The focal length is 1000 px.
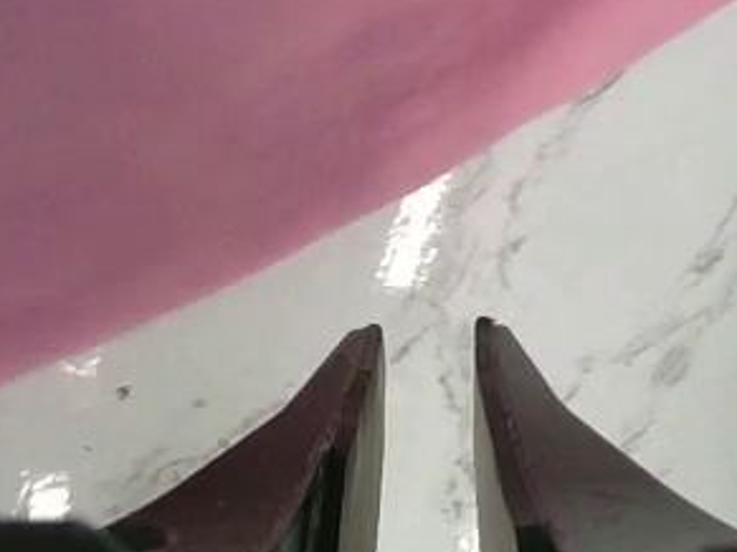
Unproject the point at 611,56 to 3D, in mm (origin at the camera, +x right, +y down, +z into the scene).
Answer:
(46, -41, 183)

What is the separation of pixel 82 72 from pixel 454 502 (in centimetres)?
13.5

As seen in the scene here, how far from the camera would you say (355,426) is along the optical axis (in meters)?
0.118

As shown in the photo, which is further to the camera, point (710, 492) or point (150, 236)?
point (710, 492)

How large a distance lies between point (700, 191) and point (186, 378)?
4.74 inches

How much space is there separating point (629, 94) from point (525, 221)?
0.033 metres

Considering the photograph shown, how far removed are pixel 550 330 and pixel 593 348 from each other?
1.7cm

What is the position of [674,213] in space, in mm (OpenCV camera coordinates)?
(69, -14, 219)

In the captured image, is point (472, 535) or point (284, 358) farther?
point (472, 535)

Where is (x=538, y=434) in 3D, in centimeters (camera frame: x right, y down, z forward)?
(1.8, 1.7, 10.4)

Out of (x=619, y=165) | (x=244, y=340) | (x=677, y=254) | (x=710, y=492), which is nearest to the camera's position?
(x=244, y=340)

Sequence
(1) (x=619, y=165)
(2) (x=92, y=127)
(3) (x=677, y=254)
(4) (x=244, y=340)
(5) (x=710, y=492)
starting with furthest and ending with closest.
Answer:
(5) (x=710, y=492), (3) (x=677, y=254), (1) (x=619, y=165), (4) (x=244, y=340), (2) (x=92, y=127)

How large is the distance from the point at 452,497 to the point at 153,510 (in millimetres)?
151

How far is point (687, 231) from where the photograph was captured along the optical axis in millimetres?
224

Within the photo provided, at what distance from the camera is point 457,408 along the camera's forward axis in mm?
216

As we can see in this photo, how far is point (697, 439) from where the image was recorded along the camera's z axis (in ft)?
0.882

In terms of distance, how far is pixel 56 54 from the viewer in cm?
14.0

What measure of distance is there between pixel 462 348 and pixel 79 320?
0.080 meters

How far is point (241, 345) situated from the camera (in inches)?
7.12

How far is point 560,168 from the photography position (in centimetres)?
19.6

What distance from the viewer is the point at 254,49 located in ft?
0.502

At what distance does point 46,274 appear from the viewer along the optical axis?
0.513 feet
